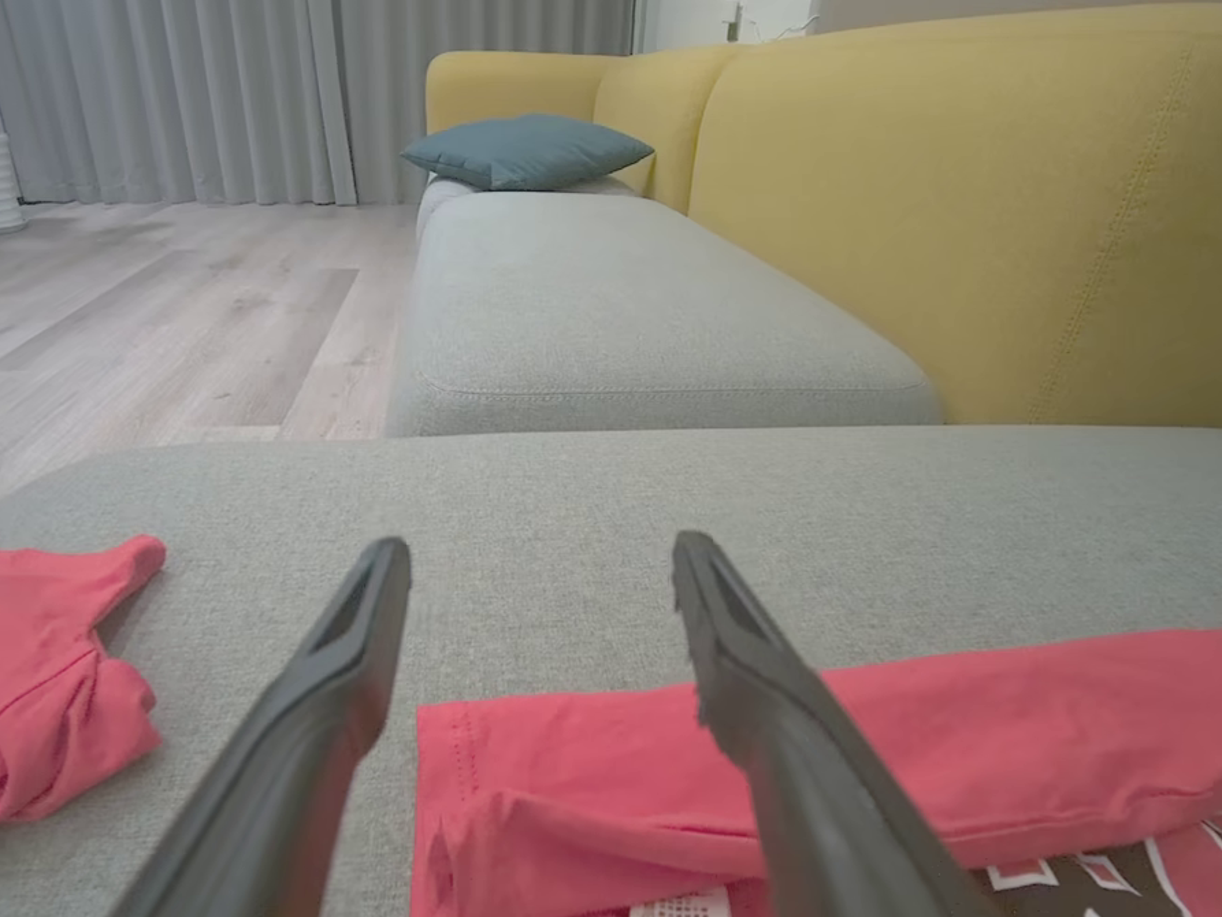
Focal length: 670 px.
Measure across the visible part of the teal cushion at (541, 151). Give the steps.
Real span: about 65.0 cm
Endpoints: (404, 151), (652, 151)
Span in the image = 652 - 404 = 248 px
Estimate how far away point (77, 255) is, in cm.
239.1
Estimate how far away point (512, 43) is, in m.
3.21
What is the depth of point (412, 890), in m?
0.19
